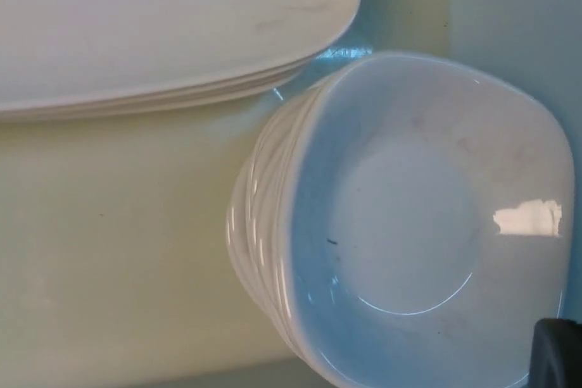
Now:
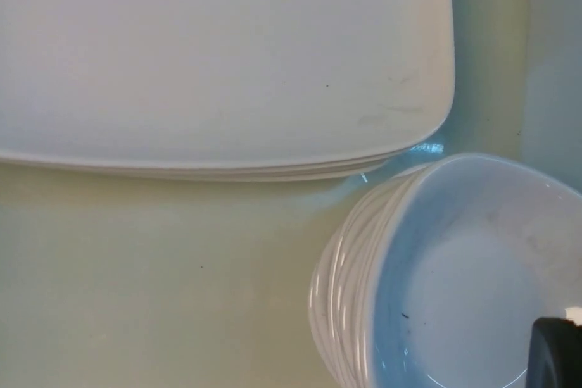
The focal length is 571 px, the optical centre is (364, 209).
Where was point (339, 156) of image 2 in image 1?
[236, 71]
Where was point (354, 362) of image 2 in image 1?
[277, 301]
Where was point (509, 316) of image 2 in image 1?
[445, 227]
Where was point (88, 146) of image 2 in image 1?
out of view
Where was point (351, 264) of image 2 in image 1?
[263, 194]
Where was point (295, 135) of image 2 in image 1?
[182, 51]
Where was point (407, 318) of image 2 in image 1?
[335, 243]
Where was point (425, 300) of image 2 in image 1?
[352, 222]
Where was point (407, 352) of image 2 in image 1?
[337, 280]
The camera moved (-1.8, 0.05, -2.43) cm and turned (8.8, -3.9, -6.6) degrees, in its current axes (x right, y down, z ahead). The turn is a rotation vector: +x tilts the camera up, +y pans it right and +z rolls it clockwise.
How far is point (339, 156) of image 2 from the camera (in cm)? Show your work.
Match in image 1: (236, 71)
Lens distortion: small
With the camera's turn undone = (236, 71) rotated by (-8.8, 3.9, 6.6) degrees = (290, 151)
Disparity in x = 290 - 339 = -49 px
Pixels from centre = 290 - 364 = -74 px
Depth = (focal length * move right - pixels from centre * move ahead) / disparity = (571 * (-1.8) - (-74) * (-2.43)) / (-49) = (-1027.8 - 179.82) / (-49) = -1207.62 / (-49) = 24.6 cm
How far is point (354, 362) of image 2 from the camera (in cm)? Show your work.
Match in image 1: (277, 301)
Lens distortion: small
With the camera's turn undone = (277, 301) rotated by (-8.8, 3.9, 6.6) degrees = (299, 384)
Disparity in x = 299 - 354 = -55 px
Pixels from centre = 299 - 364 = -65 px
Depth = (focal length * move right - pixels from centre * move ahead) / disparity = (571 * (-1.8) - (-65) * (-2.43)) / (-55) = (-1027.8 - 157.95) / (-55) = -1185.75 / (-55) = 21.6 cm
